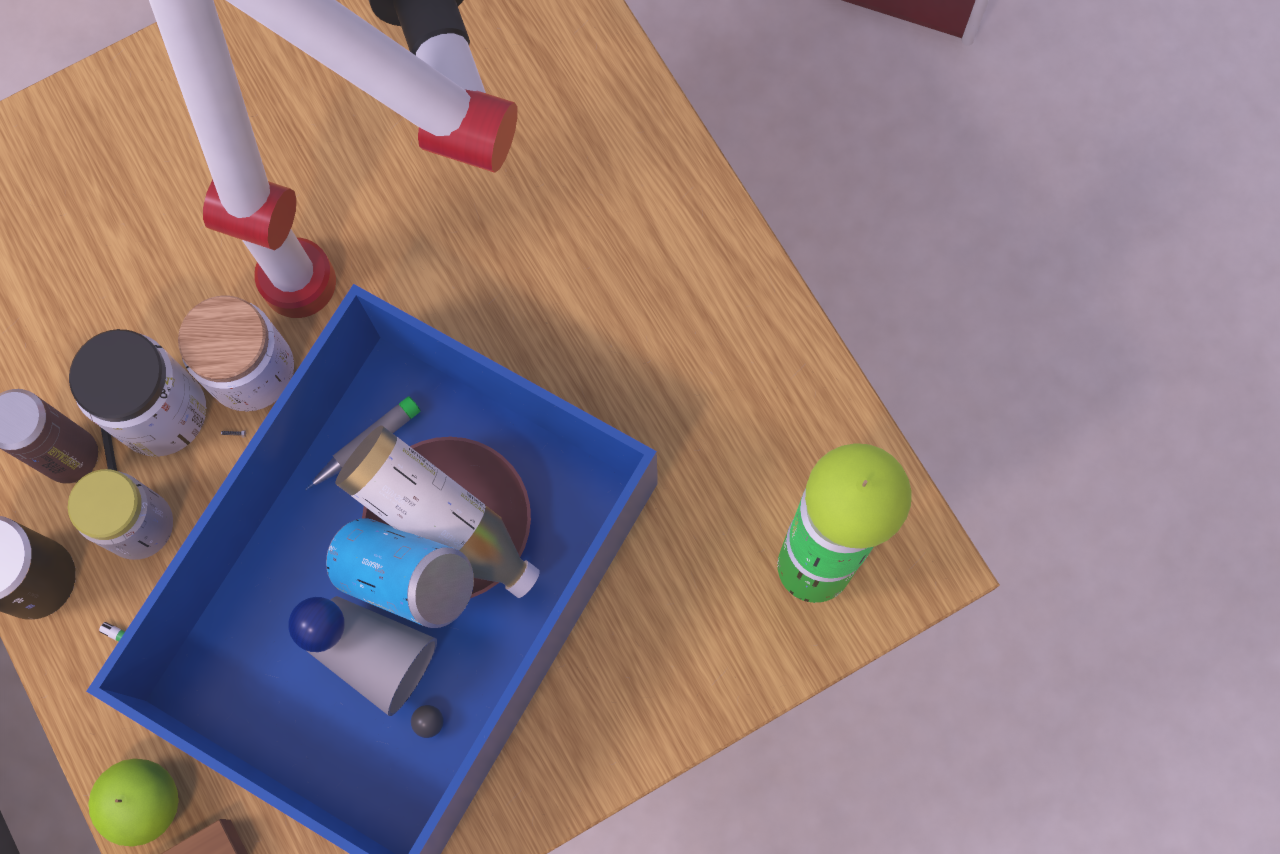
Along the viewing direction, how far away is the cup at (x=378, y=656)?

131 cm

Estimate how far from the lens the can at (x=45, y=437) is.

132 cm

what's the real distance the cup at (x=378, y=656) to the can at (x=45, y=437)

34 cm

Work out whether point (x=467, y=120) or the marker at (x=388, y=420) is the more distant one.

the marker at (x=388, y=420)

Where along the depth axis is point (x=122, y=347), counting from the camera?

133 cm

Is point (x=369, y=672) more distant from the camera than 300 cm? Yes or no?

no

